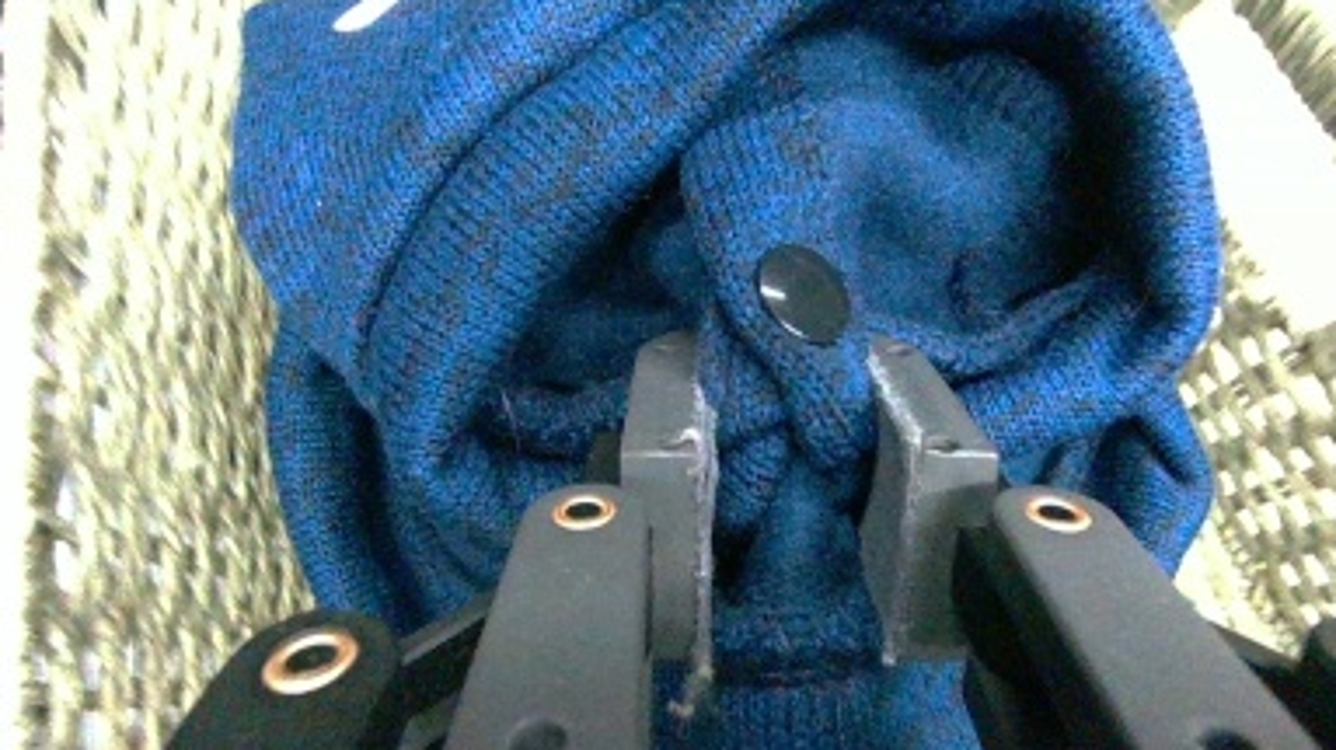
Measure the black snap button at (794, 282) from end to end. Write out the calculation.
Physical size ≈ 1.2 cm
Endpoints: (766, 255), (843, 331)
Size in pixels = √((843 − 766)² + (331 − 255)²) = 108 px
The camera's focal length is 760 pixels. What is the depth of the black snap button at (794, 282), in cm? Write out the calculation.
Distance from the camera = focal length × physical size ÷ size in pixels = 760 × 1.2 ÷ 108 = 8.4 cm
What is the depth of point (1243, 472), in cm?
23.4
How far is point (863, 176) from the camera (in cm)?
9.3
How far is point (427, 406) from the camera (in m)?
0.087
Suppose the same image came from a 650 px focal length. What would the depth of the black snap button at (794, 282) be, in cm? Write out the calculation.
Distance from the camera = focal length × physical size ÷ size in pixels = 650 × 1.2 ÷ 108 = 7.2 cm
